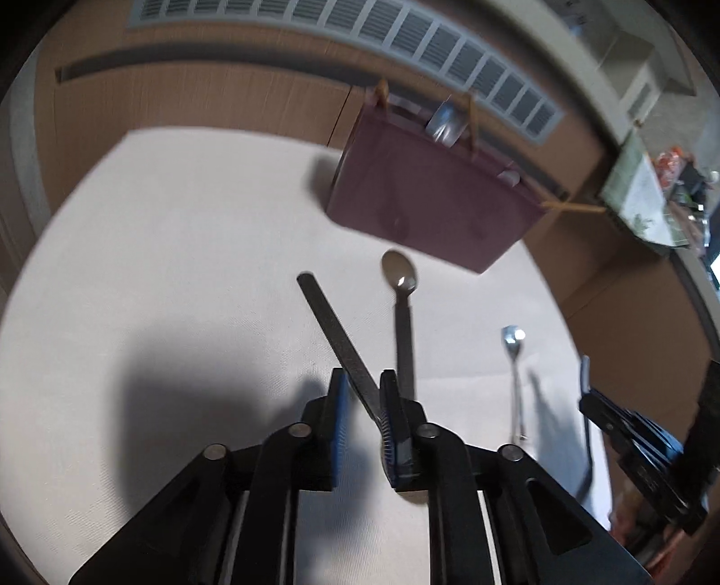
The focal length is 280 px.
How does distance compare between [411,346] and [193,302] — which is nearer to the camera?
[193,302]

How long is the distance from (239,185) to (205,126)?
143 mm

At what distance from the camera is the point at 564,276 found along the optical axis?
0.622 meters

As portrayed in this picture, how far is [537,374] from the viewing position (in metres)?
0.230

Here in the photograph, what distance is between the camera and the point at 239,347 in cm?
14.2

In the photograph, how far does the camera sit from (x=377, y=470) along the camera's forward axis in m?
0.132

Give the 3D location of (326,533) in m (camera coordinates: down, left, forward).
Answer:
(0.113, 0.017, 0.102)

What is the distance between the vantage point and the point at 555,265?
0.578m

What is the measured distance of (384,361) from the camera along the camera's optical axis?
0.174 m

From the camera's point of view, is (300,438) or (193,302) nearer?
(300,438)

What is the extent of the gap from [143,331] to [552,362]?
36.6 cm

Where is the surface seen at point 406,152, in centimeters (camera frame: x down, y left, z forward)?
(-10.6, -3.2, 17.2)

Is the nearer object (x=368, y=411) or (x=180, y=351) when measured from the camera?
(x=180, y=351)

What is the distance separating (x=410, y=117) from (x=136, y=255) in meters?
0.251

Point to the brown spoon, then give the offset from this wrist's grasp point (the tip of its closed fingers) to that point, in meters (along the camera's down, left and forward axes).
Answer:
(335,326), offset (-0.020, 0.016, 0.044)

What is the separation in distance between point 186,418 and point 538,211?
11.77 inches

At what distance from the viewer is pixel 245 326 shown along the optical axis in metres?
0.150

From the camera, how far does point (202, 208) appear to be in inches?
7.25
